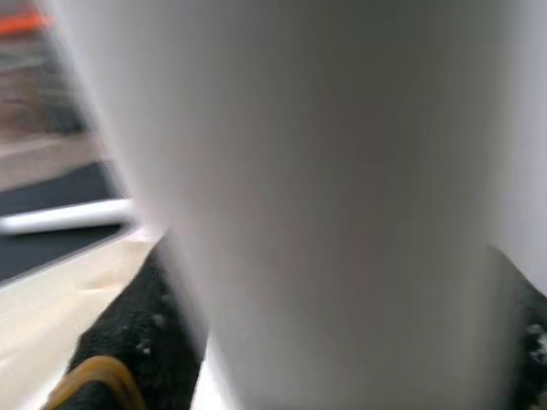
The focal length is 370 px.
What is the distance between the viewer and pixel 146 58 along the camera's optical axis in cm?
8.0

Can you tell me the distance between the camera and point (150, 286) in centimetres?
7.1

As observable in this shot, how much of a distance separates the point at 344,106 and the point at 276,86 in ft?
0.042

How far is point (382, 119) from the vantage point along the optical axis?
7.1cm

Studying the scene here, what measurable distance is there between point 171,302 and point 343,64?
0.177 feet

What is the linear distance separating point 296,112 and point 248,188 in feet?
0.062

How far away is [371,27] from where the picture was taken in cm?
6.5

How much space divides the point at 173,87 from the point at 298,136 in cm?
3.0

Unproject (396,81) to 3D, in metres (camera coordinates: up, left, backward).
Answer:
(0.024, -0.024, -0.071)

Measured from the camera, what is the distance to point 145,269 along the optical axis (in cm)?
9.4

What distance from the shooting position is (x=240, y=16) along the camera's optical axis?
0.066 metres

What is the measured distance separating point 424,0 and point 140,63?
63 mm

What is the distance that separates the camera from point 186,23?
0.071m

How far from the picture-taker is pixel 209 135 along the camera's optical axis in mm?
77

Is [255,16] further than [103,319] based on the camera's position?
No

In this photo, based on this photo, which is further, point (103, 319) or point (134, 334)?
point (103, 319)

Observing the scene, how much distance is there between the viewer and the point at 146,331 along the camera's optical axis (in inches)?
2.50

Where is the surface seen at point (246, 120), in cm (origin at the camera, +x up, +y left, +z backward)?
(1.6, 0.5, -7.1)

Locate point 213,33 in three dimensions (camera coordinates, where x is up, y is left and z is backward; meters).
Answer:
(0.032, 0.011, -0.069)
